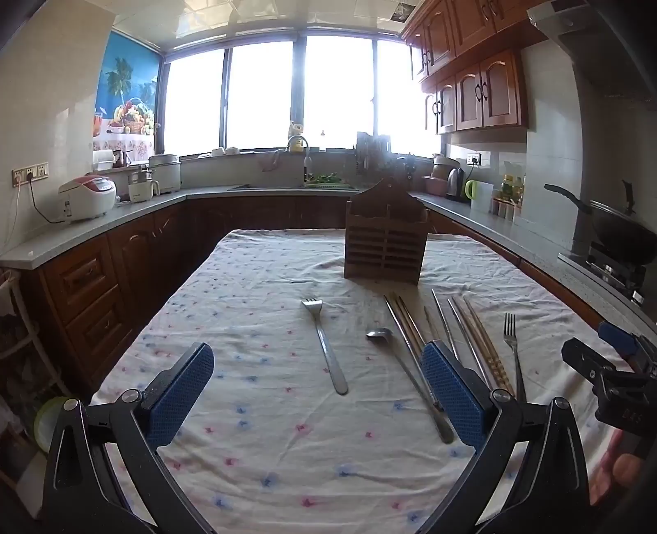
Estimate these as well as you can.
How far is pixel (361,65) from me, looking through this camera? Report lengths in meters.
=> The depth is 1.678 meters.
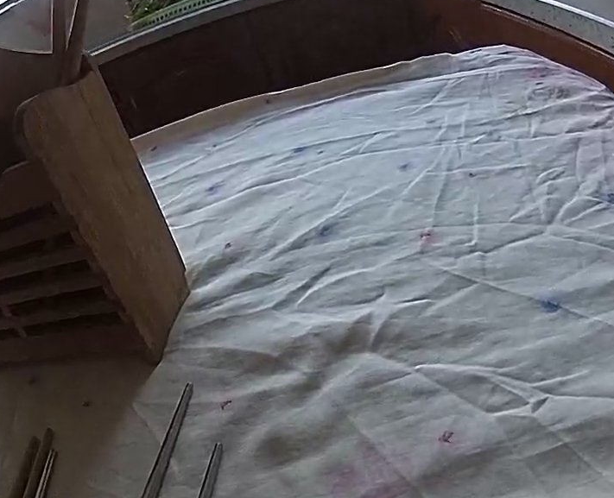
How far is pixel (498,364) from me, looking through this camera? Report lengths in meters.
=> The depth is 0.199 meters.
